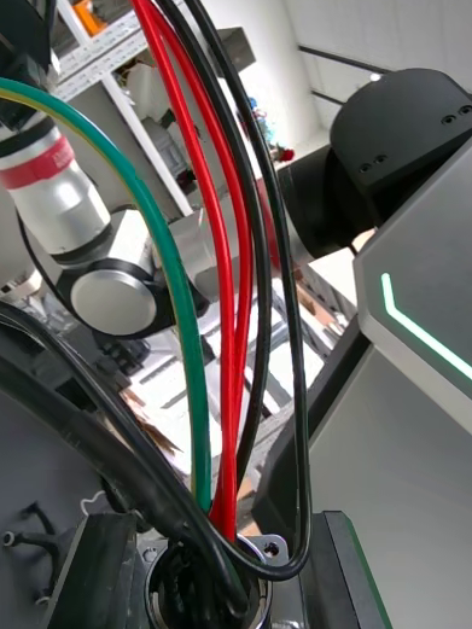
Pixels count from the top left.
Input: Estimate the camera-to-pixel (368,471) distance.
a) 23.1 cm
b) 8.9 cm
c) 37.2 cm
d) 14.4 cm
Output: a
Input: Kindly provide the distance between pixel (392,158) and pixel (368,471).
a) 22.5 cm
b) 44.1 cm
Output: a
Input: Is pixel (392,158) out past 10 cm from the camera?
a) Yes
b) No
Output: a
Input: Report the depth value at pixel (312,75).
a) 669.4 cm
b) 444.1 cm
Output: b
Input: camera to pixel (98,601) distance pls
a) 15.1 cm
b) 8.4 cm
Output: b
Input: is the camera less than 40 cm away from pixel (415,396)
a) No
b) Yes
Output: b
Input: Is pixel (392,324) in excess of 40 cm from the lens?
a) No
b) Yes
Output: a
